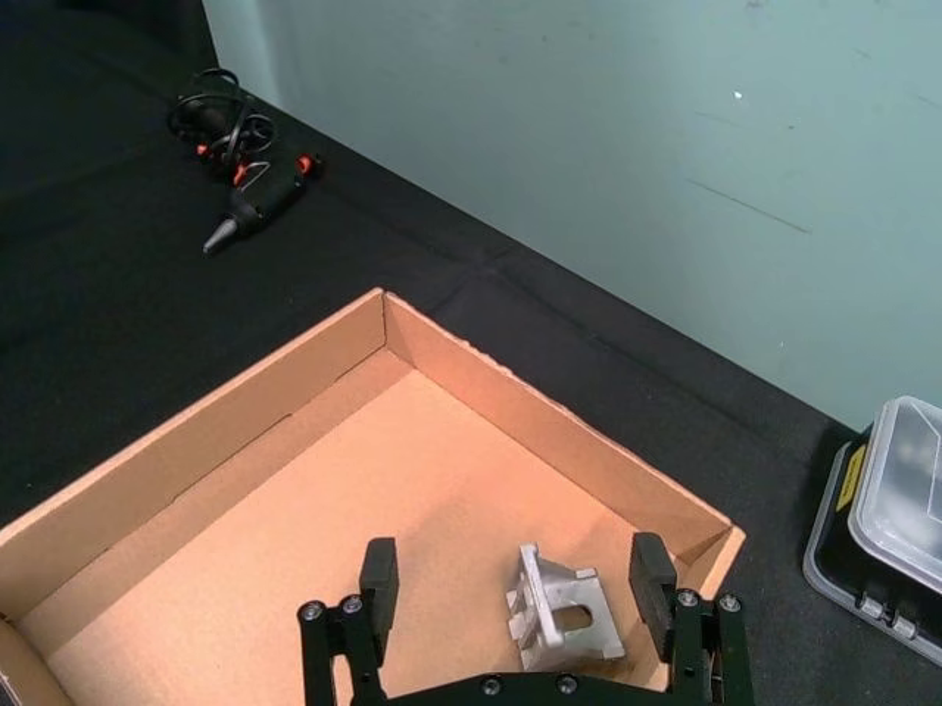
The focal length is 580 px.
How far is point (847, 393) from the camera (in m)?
0.597
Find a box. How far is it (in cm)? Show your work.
Pixel: (158, 580)
Opposite edges: (30, 511), (674, 481)
Apparent span = sqrt((674 - 30)**2 + (511 - 481)**2) = 645 px
Real span ~ 24.2 cm
Distance = focal length * real span / apparent span = 580 * 24.2 / 645 = 21.8 cm
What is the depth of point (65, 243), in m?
0.357
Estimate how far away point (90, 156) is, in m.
0.424
